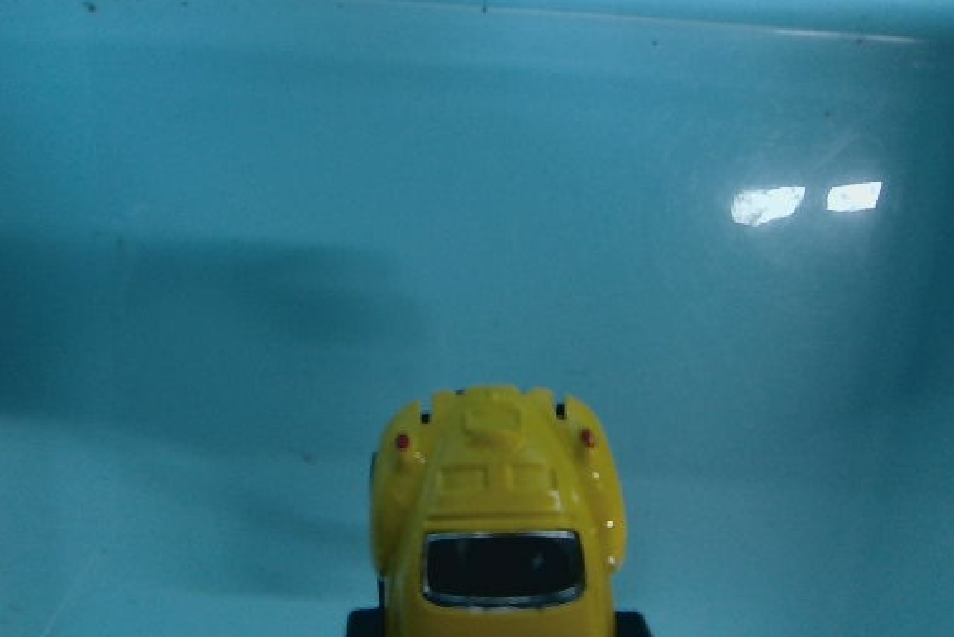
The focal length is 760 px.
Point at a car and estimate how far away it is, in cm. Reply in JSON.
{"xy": [496, 515], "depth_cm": 12.1}
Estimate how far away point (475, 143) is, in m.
0.202
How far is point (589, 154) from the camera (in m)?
0.203
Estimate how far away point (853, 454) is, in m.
0.224
